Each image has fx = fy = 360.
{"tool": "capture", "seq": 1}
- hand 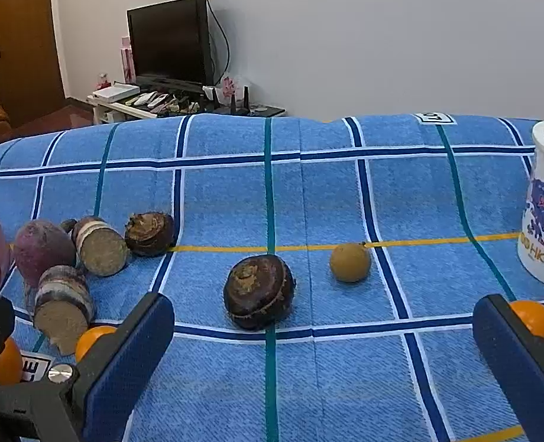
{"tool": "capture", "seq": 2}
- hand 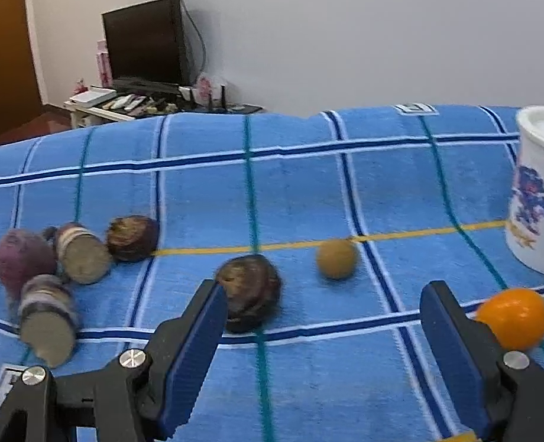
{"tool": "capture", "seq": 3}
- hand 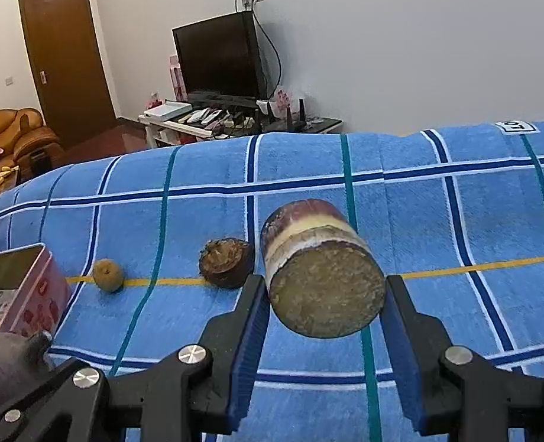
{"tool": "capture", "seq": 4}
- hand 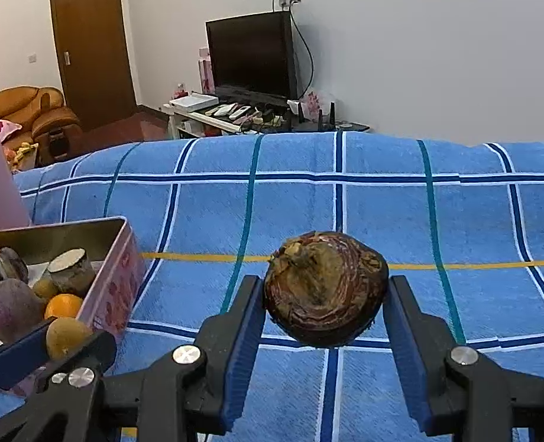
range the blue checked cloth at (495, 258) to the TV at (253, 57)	183.7 cm
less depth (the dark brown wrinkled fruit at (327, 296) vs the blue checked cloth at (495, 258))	The dark brown wrinkled fruit
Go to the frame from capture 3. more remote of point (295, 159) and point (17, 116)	Point (17, 116)
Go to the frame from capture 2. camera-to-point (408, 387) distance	15.7 cm
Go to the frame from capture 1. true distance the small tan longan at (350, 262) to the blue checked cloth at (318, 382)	8.2 cm
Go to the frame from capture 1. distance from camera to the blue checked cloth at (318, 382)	17.4 cm
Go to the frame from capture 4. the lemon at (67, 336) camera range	14.5 cm
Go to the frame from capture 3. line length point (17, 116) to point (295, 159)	399.6 cm
